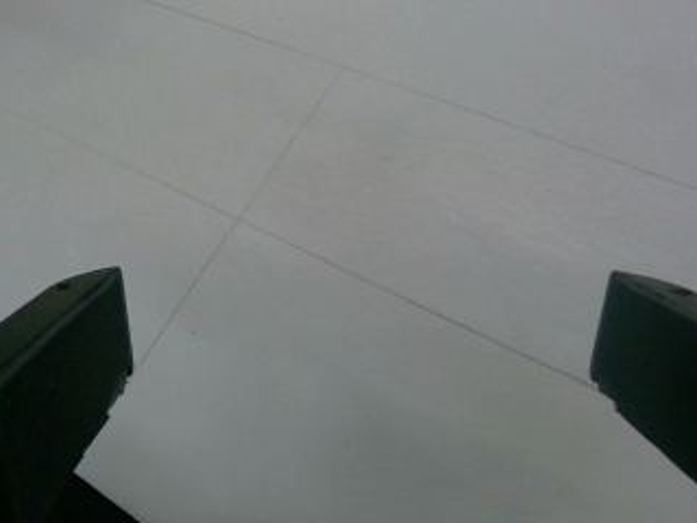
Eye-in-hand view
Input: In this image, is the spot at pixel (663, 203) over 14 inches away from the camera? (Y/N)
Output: N.
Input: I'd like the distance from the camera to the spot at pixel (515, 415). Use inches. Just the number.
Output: 6.4
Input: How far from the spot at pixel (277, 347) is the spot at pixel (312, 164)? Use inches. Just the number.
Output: 3.2
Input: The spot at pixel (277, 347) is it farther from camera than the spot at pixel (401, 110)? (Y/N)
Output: N.
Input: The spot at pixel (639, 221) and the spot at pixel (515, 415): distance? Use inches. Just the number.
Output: 3.6
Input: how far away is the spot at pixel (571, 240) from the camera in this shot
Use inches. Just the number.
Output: 7.4
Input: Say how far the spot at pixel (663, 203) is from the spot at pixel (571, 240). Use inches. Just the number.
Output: 1.6
